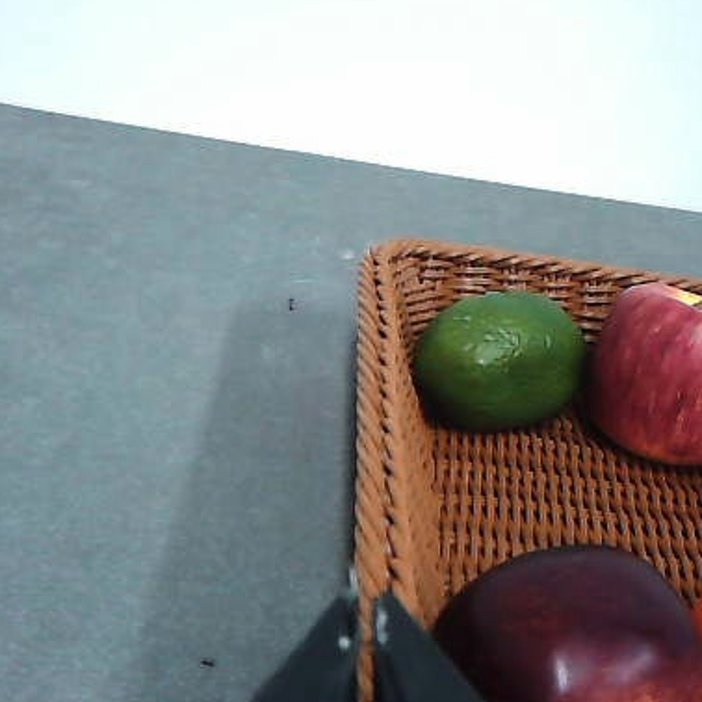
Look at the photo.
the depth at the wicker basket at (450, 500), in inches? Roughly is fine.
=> 13 in
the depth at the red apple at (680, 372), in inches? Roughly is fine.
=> 13 in
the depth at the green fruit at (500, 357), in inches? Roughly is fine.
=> 13 in
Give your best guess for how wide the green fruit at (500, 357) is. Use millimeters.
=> 70 mm
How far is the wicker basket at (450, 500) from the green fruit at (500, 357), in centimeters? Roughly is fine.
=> 6 cm
